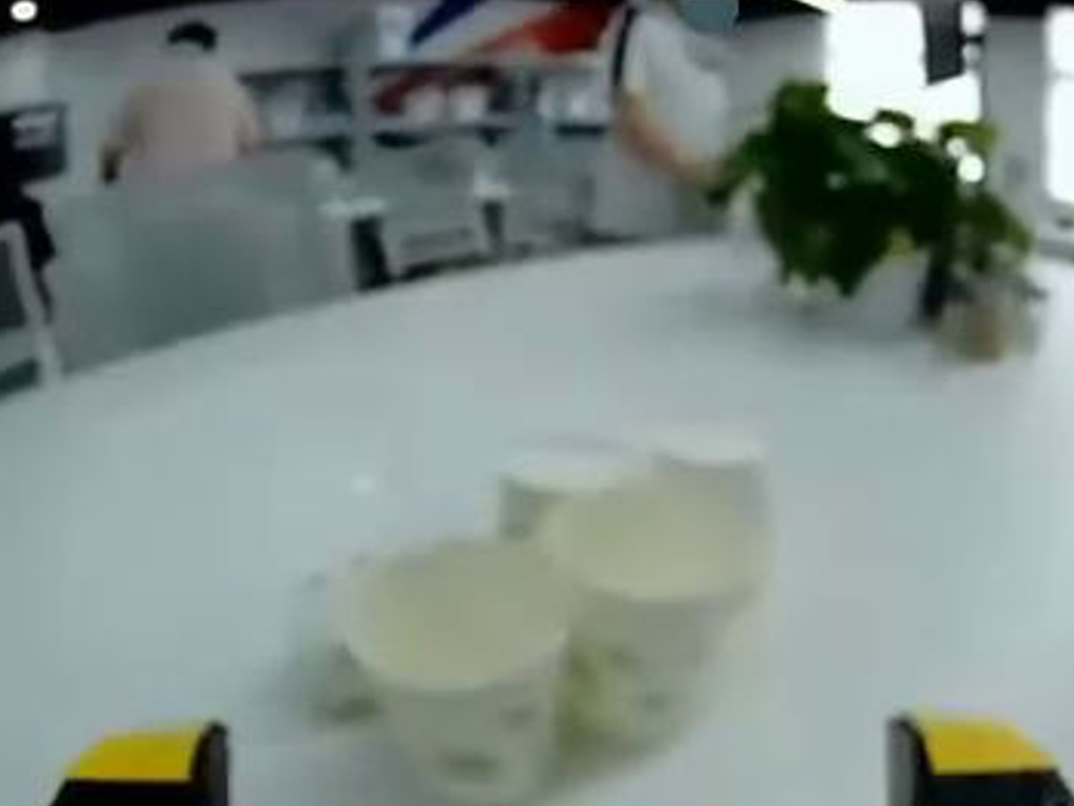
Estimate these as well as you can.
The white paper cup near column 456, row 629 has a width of 5.9cm.
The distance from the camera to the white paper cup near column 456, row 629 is 18.9cm.
